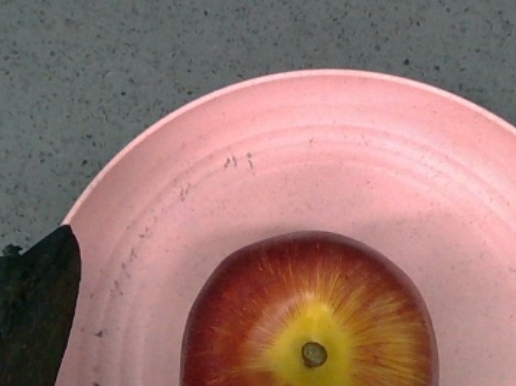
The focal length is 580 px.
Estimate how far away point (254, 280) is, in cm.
16.3
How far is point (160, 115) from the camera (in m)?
0.268
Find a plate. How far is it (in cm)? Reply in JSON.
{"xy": [389, 163], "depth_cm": 24.5}
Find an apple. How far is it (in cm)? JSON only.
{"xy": [309, 376], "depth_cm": 15.0}
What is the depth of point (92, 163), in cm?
25.8
